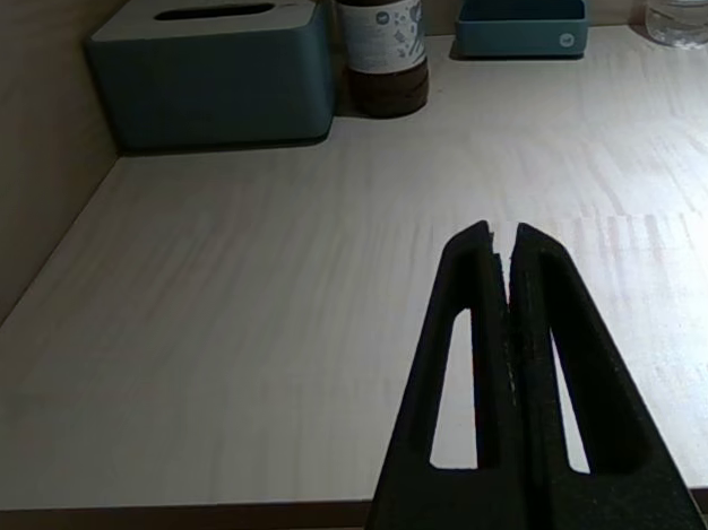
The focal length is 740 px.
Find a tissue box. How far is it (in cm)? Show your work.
Pixel: (210, 66)
Opposite edges: (94, 78), (329, 61)
Apparent span = √((329 - 94)² + (78 - 61)²) = 236 px
Actual span ≈ 16.7 cm
Depth = focal length × actual span / apparent span = 740 × 16.7 / 236 = 52.4 cm
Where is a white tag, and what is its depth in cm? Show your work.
Pixel: (381, 28)
Opposite edges: (345, 40), (423, 31)
Apparent span = √((423 - 345)² + (40 - 31)²) = 79 px
Actual span ≈ 5.8 cm
Depth = focal length × actual span / apparent span = 740 × 5.8 / 79 = 54.3 cm
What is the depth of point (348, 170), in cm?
52.4
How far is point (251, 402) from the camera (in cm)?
35.4
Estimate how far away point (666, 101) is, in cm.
57.9
